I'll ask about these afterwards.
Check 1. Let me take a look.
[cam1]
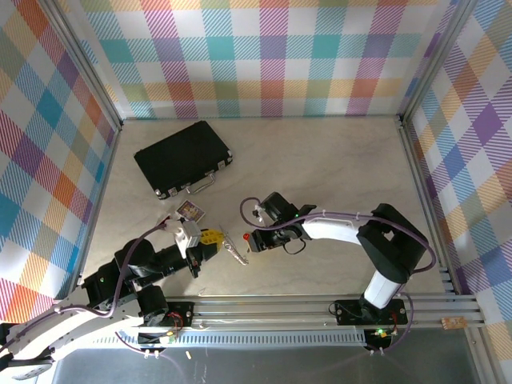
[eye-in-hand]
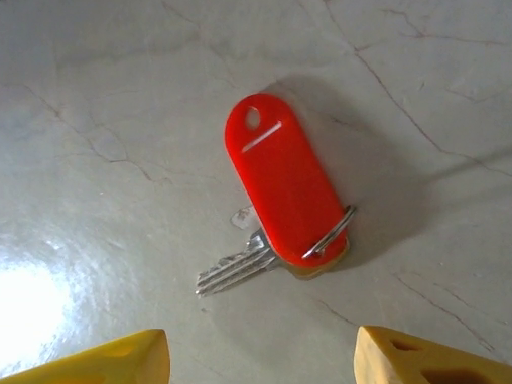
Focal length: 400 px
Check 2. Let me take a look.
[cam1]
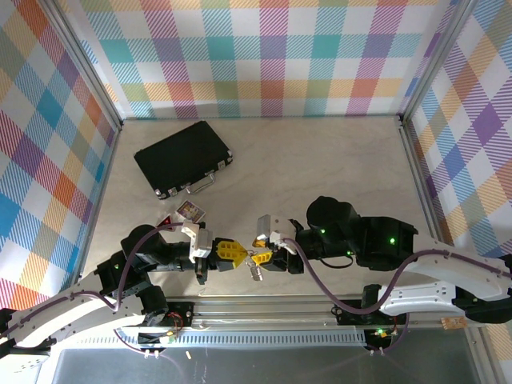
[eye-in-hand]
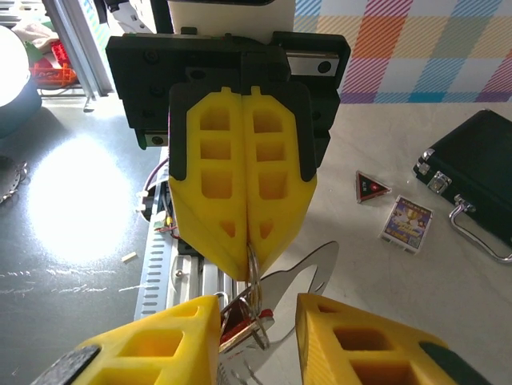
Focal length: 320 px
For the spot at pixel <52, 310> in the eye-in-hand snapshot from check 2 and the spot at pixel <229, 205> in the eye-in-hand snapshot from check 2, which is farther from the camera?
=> spot at pixel <52, 310> in the eye-in-hand snapshot from check 2
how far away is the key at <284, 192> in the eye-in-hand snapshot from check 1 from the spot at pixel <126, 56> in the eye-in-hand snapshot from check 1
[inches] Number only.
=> 2.8
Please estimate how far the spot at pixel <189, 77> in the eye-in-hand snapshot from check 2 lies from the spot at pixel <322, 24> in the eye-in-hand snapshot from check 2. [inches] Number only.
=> 23.2
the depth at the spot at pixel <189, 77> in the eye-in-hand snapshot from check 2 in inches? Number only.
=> 4.9
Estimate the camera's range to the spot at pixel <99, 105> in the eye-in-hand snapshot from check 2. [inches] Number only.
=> 26.4
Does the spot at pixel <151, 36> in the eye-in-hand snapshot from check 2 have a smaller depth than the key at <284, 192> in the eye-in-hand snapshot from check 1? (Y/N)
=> N
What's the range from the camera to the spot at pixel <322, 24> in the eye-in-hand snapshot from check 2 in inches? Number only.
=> 24.1
